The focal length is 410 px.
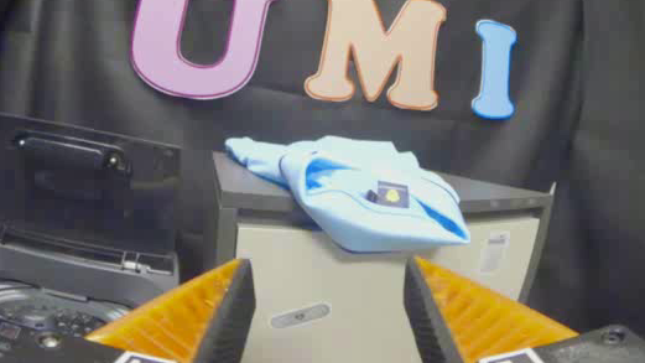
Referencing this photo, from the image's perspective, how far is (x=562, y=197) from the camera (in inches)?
45.42

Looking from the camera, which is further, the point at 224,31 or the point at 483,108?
the point at 483,108

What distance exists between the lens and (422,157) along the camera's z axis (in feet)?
3.04

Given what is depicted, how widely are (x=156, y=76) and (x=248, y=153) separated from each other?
386 mm

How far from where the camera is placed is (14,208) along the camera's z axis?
48.4cm

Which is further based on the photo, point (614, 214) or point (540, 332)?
point (614, 214)

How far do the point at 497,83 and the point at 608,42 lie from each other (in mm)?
478

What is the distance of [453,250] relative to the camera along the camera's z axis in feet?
1.38

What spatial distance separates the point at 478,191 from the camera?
0.47 metres

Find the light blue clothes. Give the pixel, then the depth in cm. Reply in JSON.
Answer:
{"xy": [355, 192], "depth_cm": 34.5}

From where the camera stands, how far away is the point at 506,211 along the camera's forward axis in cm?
44.2

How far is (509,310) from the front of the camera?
0.11 meters

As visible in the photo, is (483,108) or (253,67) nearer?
(253,67)

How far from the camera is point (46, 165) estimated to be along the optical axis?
485mm

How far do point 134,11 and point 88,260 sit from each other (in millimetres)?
544

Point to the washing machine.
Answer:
(22, 304)

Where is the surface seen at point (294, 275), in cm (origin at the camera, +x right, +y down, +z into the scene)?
(-2.6, 10.0, 36.3)

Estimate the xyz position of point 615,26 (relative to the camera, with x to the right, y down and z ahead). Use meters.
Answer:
(0.922, -0.496, 0.933)

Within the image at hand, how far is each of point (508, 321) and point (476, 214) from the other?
339 mm
